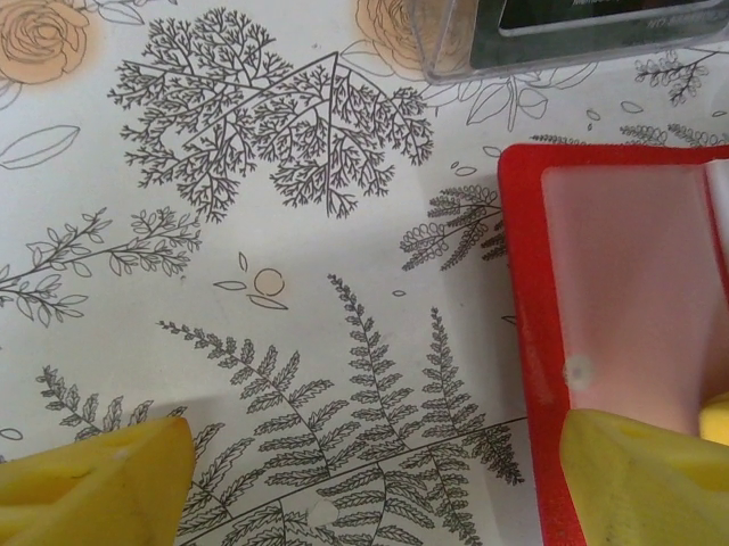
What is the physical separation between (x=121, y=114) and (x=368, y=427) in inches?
4.08

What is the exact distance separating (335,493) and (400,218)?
0.235 feet

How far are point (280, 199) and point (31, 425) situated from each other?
8.0 cm

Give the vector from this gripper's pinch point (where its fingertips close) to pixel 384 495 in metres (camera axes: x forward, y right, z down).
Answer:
(0.015, 0.002, 0.021)

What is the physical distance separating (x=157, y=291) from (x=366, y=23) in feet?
0.311

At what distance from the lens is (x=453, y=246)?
121 millimetres

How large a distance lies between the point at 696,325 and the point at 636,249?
0.089ft

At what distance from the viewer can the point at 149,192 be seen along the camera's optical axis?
0.373ft

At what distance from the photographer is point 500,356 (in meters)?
0.118

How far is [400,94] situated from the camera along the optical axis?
0.126m

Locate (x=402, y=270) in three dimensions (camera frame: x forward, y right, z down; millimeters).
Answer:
(118, 9, -1)

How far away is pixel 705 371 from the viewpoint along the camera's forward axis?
11.9 cm

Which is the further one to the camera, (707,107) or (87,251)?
(707,107)

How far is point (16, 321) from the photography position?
0.105 meters

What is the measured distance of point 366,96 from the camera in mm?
124

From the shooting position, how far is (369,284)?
0.116 meters

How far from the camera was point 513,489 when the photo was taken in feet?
0.370

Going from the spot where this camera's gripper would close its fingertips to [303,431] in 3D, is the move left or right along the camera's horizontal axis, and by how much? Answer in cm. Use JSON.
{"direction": "left", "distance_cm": 1.8}

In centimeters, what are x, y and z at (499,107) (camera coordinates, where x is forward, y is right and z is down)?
(12.9, 3.8, -4.8)

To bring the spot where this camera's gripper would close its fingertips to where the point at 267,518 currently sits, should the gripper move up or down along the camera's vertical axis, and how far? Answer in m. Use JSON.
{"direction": "down", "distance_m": 0.024}

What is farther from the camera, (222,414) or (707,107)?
(707,107)

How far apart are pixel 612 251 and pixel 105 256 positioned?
0.131 meters

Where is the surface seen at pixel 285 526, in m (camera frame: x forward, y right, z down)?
(0.105, -0.020, 0.061)

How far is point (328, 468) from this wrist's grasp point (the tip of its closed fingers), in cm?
2.3
